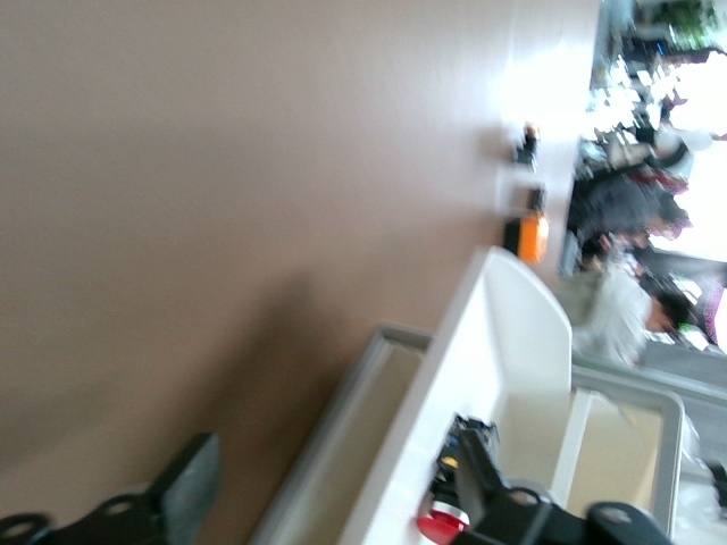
- How much is the distance from pixel (653, 502) to pixel (73, 48) in inches?
- 17.5 inches
- Distance of pixel (50, 454) from the lens in inches?
- 8.8 inches
- What is the depth value of pixel (27, 428) in inches?
- 8.3 inches
